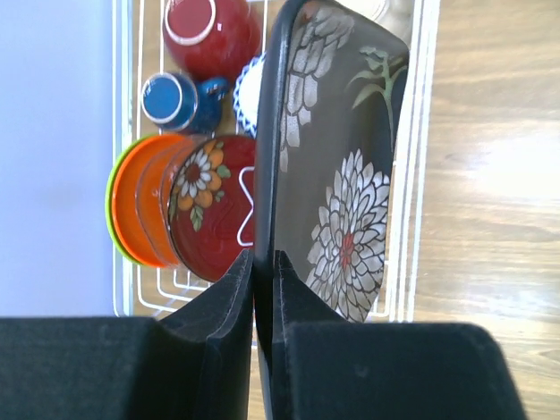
1. Estimate the distance between the camera and the black floral plate at column 349, row 164.
(A) 0.150m
(B) 0.214m
B
2. Less than 0.2m from the camera: is that where pixel column 15, row 163 is?
(A) No
(B) Yes
A
3. What is the Euclidean distance between pixel column 178, row 324 and the black floral plate at column 349, row 164?
(A) 0.077m
(B) 0.036m
(C) 0.163m
(D) 0.017m
C
4. From where this photo was taken, how far away is pixel column 539, row 367?
(A) 0.221m
(B) 0.377m
B
5. In terms of distance from the camera, does pixel column 531, row 180 exceed pixel column 178, row 324?
(A) No
(B) Yes
B
6. In this picture, how far from the camera is pixel column 472, row 189?
(A) 0.702m
(B) 0.382m
B
7. In the actual world, pixel column 539, row 367 is how far from pixel column 531, row 180?
(A) 0.365m
(B) 0.646m
(C) 0.206m
(D) 1.145m
C
8. Work out how far pixel column 188, row 85 is from the camera's viewpoint.
(A) 0.367m
(B) 0.567m
A
